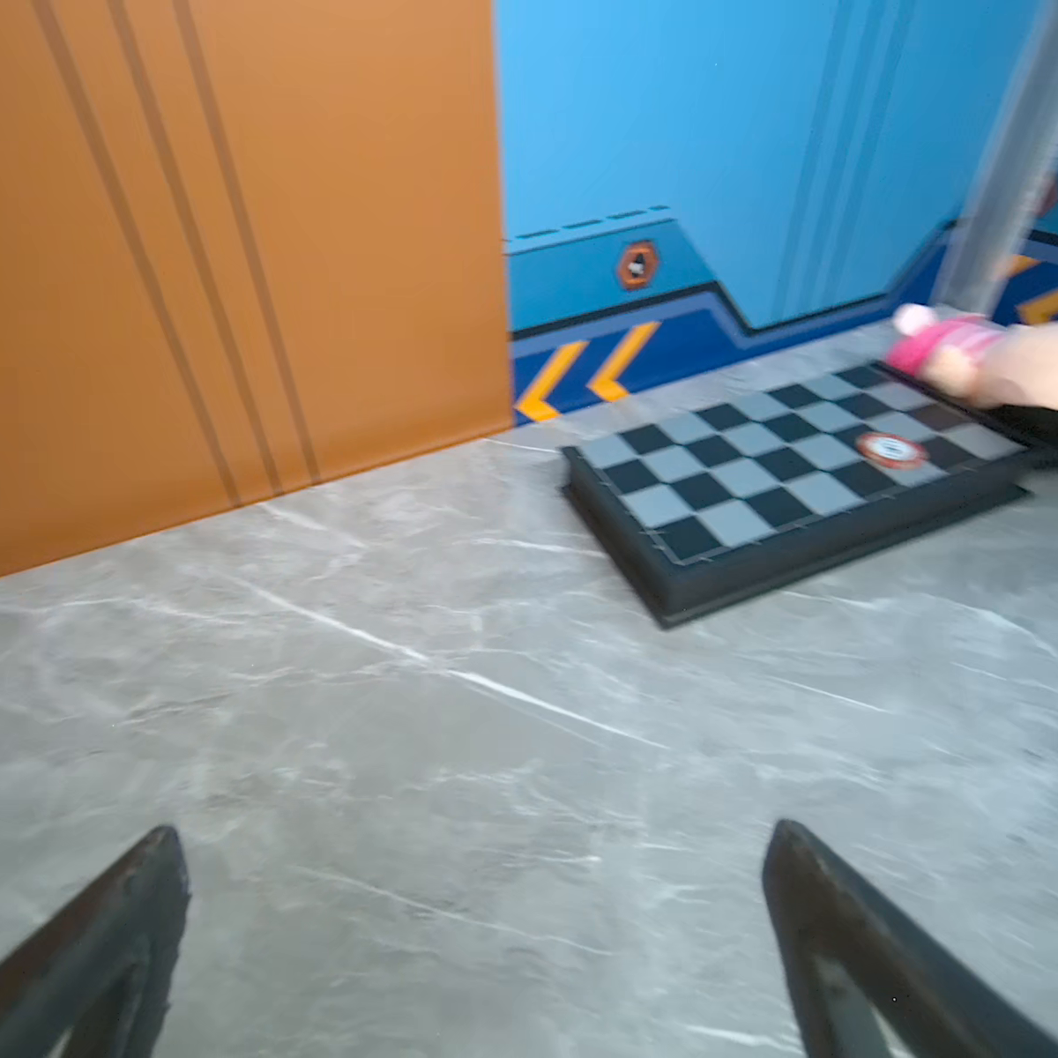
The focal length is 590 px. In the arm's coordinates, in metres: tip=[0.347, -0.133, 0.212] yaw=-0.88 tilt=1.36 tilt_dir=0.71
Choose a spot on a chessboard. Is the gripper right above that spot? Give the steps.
Chessboard: at (730, 497)
Going straight down, the gripper lands: below the picture
Gap right in the picture ≈ 0.171 m
Gap up in the picture ≈ 0.287 m
Picture right, in the arm's axes = (cos(yaw), sin(yaw)) = (cos(-0.88), sin(-0.88)) = (0.637, -0.771)
Picture up, in the arm's axes = (-sin(yaw), cos(yaw)) = (0.771, 0.637)
Move = gap right × picture right + gap up × picture up = 0.171 × (0.637, -0.771) + 0.287 × (0.771, 0.637) = (0.330, 0.051) m
New position = tip + move = (0.347, -0.133) + (0.330, 0.051) = (0.677, -0.082) m
Length of the move = √(0.330² + 0.051²) = 0.334 m
Lined up (within 0.02 m)? 0.334 ≥ 0.02, so no
